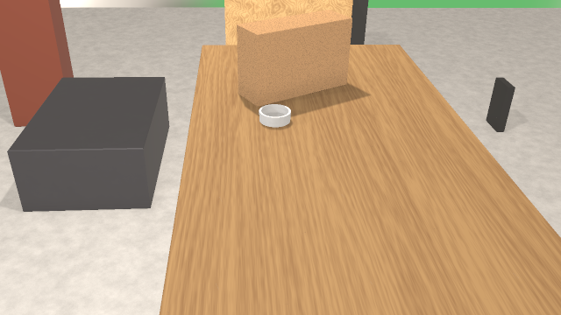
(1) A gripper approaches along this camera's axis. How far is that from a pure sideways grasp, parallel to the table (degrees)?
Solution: about 30°
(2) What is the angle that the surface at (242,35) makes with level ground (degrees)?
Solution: about 90°
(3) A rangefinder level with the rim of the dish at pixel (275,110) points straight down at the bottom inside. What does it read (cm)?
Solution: about 1.6cm
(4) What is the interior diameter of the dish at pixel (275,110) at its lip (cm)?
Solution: about 5.4cm
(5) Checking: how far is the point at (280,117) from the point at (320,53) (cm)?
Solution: about 20.6cm
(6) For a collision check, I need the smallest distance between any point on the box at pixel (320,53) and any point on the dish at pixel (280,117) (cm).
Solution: about 4.0cm
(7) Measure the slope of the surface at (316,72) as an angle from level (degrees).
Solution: about 90°
